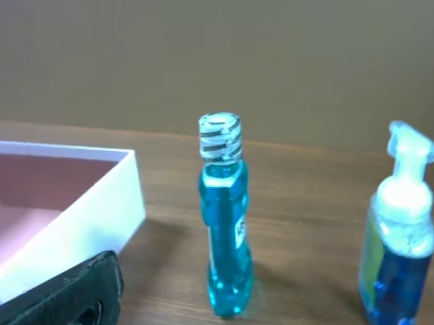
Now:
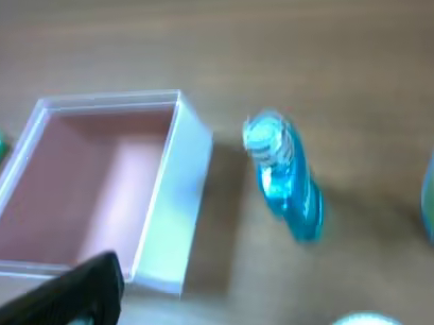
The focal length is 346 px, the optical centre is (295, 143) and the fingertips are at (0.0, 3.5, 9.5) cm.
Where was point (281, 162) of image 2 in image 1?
[228, 153]
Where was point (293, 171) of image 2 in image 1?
[236, 173]
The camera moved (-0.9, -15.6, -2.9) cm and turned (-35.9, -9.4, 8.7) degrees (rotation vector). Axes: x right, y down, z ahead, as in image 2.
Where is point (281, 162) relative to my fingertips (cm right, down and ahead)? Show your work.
Match in image 1: (228, 153)
Lens distortion: small
Without the rotation = (228, 153) rotated by (35.9, 9.4, -8.7) degrees = (264, -81)
Parallax in y = -81 - 162 = -243 px
Pixels from centre = -81 - 143 = -224 px
Depth = (focal length × move down - pixels from centre × move ahead) / parallax = (346 × (-15.6) - (-224) × (-2.9)) / (-243) = (-5397.6 - 649.6) / (-243) = -6047.2 / (-243) = 24.9 cm
Right of the camera = (x - centre x) × depth / focal length = (281 - 295) × 24.9 / 346 = -1.0 cm
Down from the camera = (y - centre y) × depth / focal length = (162 - 143) × 24.9 / 346 = 1.4 cm
From the fingertips = (right, down, depth) - fingertips = (-1.0, 1.4, 24.9) - (0.0, 3.5, 9.5) = (-1.0, -2.1, 15.4) cm
Is that point where the fingertips would close? no
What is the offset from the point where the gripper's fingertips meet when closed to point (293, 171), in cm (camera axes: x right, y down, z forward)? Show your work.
Match in image 1: (236, 173)
Lens distortion: small
Without the rotation = (236, 173) rotated by (35.9, 9.4, -8.7) degrees = (278, -57)
Parallax in y = -57 - 171 = -228 px
Pixels from centre = -57 - 143 = -200 px
Depth = (focal length × move down - pixels from centre × move ahead) / parallax = (346 × (-15.6) - (-200) × (-2.9)) / (-228) = (-5397.6 - 580) / (-228) = -5977.6 / (-228) = 26.2 cm
Right of the camera = (x - centre x) × depth / focal length = (293 - 295) × 26.2 / 346 = -0.2 cm
Down from the camera = (y - centre y) × depth / focal length = (171 - 143) × 26.2 / 346 = 2.1 cm
From the fingertips = (right, down, depth) - fingertips = (-0.2, 2.1, 26.2) - (0.0, 3.5, 9.5) = (-0.2, -1.4, 16.7) cm
Is that point where the fingertips would close? no
